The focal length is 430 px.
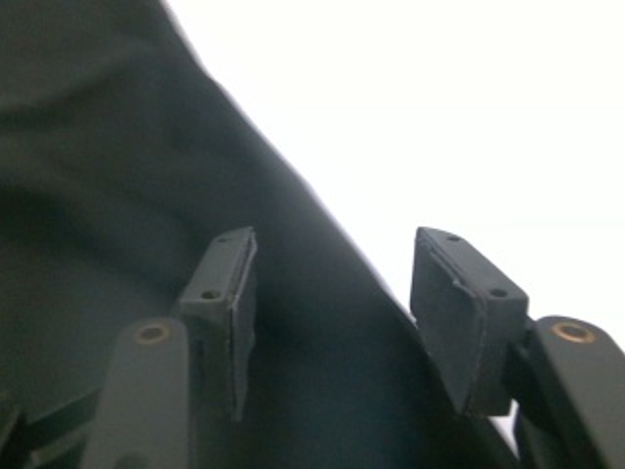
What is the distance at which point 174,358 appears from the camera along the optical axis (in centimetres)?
6.1

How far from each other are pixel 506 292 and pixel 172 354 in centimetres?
5.5

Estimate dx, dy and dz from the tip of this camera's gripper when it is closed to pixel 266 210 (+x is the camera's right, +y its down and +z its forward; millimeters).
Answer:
(-21, -15, 38)

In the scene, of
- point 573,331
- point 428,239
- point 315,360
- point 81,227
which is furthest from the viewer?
point 81,227

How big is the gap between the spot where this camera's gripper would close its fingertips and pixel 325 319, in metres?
0.023

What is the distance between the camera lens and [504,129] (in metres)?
0.165

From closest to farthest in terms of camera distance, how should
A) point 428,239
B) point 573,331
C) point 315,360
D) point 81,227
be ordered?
point 573,331 → point 428,239 → point 315,360 → point 81,227

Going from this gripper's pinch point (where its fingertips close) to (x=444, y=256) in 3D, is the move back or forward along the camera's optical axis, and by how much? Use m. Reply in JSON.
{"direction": "back", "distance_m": 0.025}

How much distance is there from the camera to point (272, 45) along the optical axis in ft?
0.606

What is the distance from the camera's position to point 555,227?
147 millimetres

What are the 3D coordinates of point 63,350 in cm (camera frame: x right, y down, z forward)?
(-7.6, 3.5, 12.5)

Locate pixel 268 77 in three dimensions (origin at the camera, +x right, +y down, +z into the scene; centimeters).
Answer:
(-1.9, -6.6, 17.7)

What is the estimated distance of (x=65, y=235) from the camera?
0.154 meters

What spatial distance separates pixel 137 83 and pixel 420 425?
0.170 metres

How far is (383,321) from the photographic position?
0.390ft

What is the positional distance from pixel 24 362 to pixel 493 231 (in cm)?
15.4

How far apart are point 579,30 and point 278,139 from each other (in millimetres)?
143

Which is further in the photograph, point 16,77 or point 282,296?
point 16,77

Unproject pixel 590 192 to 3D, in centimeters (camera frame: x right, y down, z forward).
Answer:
(9.8, -1.5, 15.3)

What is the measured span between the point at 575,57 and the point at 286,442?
0.189 metres

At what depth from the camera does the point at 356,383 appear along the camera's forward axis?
0.115m

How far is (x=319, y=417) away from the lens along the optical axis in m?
0.112

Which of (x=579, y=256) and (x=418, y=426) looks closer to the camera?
(x=418, y=426)

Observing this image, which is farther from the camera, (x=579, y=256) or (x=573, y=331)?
(x=579, y=256)

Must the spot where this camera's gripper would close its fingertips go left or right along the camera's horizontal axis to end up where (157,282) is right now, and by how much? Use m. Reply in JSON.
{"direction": "left", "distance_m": 0.058}

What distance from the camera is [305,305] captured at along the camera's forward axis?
13.0cm

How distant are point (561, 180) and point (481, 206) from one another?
0.106 ft
